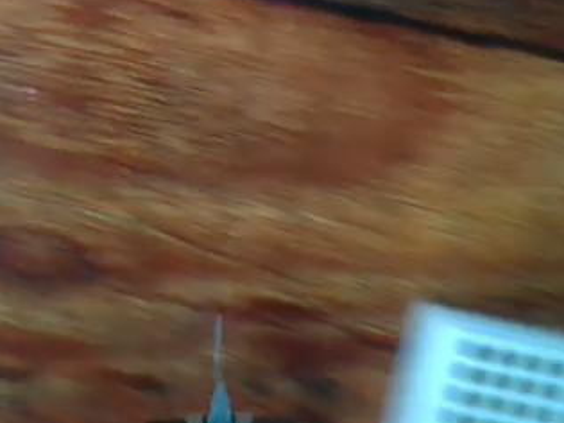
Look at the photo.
**the depth at the spot at pixel x=95, y=126?**
I'd say 42.1 centimeters.

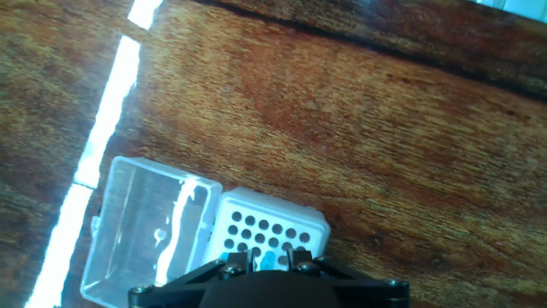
**the depth at the spot at pixel x=54, y=32?**
I'd say 35.1 centimeters.

